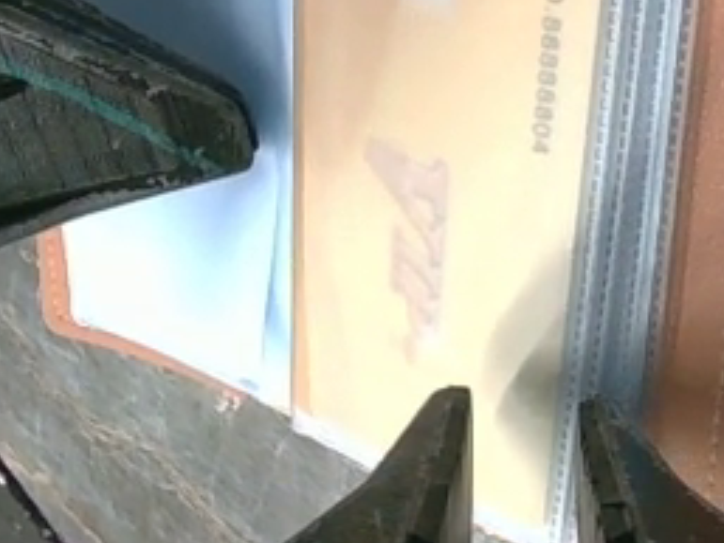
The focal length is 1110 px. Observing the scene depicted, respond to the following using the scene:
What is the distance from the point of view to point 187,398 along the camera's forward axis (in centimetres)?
23.8

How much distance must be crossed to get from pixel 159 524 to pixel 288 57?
12.6cm

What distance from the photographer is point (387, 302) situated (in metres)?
0.179

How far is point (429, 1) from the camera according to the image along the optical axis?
157 millimetres

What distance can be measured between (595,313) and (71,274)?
0.138 metres

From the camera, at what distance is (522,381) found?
0.162 metres

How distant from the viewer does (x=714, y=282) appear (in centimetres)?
13.8

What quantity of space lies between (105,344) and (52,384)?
31 millimetres

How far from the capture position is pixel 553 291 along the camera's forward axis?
0.504 ft

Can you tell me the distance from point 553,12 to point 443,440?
59mm

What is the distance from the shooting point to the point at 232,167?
7.35 inches

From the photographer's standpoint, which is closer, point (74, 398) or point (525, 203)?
point (525, 203)

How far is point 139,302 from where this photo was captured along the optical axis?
0.234m

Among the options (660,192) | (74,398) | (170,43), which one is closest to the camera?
(660,192)

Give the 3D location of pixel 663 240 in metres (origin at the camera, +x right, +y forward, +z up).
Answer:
(0.039, 0.141, 0.004)

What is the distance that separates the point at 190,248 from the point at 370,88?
0.061 meters

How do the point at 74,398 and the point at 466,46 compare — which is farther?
the point at 74,398

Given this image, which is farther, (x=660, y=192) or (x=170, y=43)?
(x=170, y=43)

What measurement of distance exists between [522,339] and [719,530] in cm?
7.0

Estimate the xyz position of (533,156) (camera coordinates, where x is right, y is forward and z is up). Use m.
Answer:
(0.024, 0.150, 0.016)

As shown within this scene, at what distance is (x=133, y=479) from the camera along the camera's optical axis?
26.3 centimetres

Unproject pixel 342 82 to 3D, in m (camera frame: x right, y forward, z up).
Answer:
(-0.003, 0.174, 0.029)

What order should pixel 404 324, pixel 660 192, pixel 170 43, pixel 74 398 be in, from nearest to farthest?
pixel 660 192 → pixel 404 324 → pixel 170 43 → pixel 74 398
